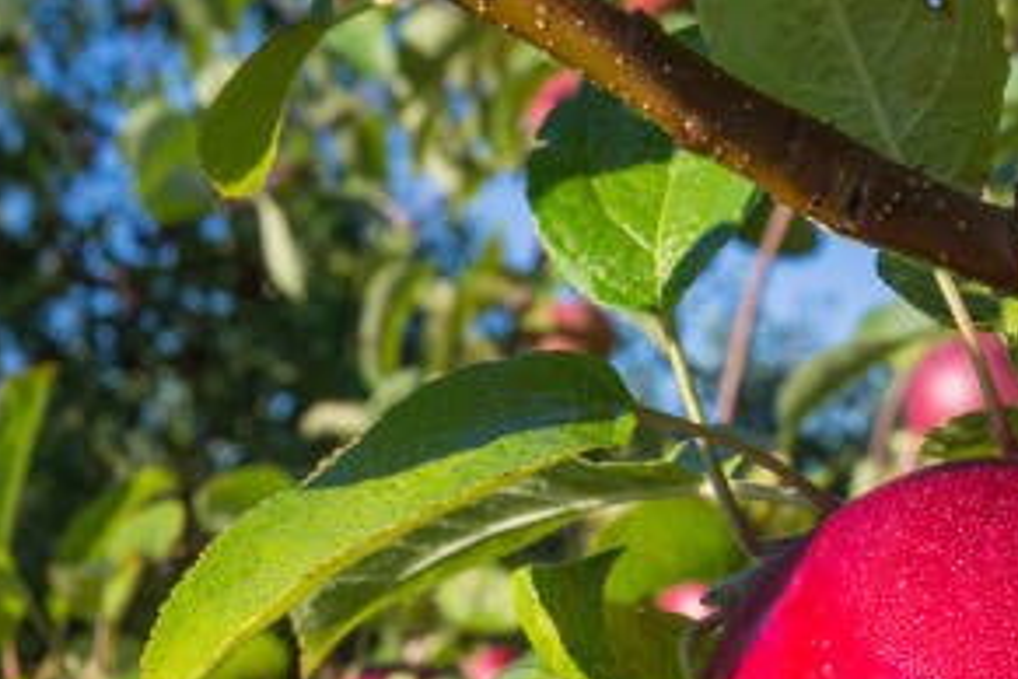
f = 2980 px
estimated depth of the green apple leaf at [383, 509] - 35.2 centimetres
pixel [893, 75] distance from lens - 38.4 centimetres
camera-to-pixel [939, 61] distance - 38.2 centimetres
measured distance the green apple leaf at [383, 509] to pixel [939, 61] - 9.9 centimetres
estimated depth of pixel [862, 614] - 35.7 centimetres
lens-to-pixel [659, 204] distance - 42.1 centimetres
